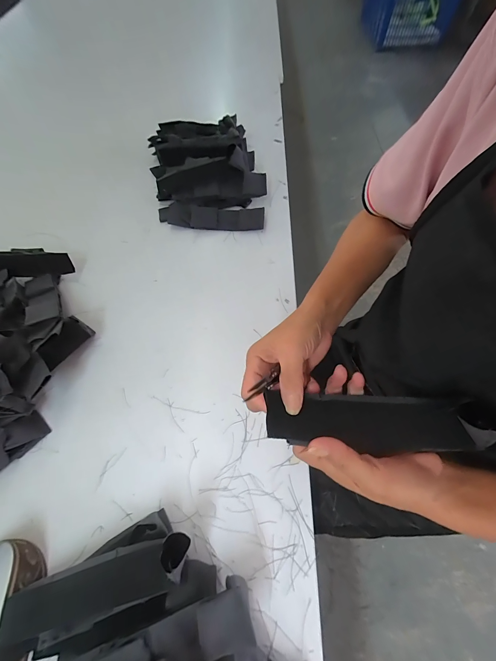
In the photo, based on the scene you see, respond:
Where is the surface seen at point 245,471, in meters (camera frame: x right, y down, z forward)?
(-0.003, 0.188, 0.367)

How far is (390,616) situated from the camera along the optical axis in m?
0.873

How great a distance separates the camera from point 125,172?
2.907 ft

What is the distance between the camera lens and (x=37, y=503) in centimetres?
35.9

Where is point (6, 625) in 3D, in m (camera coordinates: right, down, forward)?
(-0.244, 0.300, 0.279)

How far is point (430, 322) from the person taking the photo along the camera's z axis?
0.762 feet

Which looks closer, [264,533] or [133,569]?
[133,569]

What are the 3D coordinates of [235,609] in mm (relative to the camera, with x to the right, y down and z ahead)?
(-11, 259, 255)

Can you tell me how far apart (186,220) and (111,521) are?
1.726 feet

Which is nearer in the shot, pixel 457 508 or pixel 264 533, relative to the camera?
pixel 457 508

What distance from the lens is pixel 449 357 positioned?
216 millimetres

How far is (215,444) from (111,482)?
0.476 ft

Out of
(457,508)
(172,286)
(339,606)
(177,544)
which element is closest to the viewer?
(457,508)

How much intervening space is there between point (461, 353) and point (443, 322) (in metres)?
0.027

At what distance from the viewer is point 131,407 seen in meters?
0.409

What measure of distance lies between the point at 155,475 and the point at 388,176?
0.456 metres

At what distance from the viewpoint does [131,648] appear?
0.250 m

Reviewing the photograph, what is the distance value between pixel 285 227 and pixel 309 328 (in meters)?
0.369

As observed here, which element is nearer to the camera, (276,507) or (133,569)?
(133,569)

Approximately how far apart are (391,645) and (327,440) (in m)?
1.147

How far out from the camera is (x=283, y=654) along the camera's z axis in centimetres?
28.8

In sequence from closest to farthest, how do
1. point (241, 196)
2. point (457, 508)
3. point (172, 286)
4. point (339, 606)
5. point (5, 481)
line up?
1. point (457, 508)
2. point (5, 481)
3. point (172, 286)
4. point (241, 196)
5. point (339, 606)

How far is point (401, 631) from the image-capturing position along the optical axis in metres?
0.859
